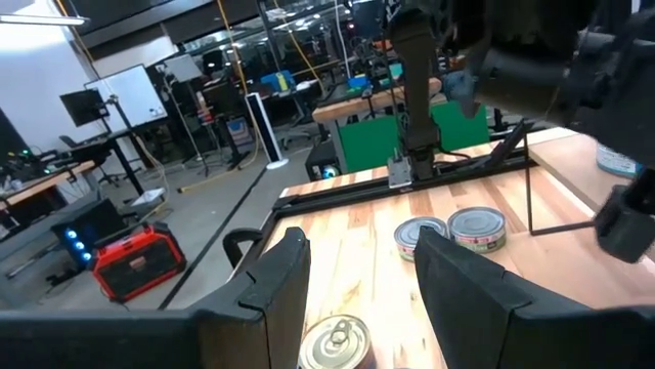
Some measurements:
The green panel at <462, 130> sits 1.78 m from the camera.
Of point <321, 113> and the whiteboard at <129, 94>, the shallower in depth is point <321, 113>.
From the lens, point <532, 235> is about 0.51 m away.
Between the green panel at <462, 130> and the whiteboard at <129, 94>, the distance is 4.04 m.
Point <237, 30> sits 4.53 m from the camera.
Point <476, 148> is at a depth of 0.84 m.
The picture puts point <151, 114> at a depth of 4.22 m.
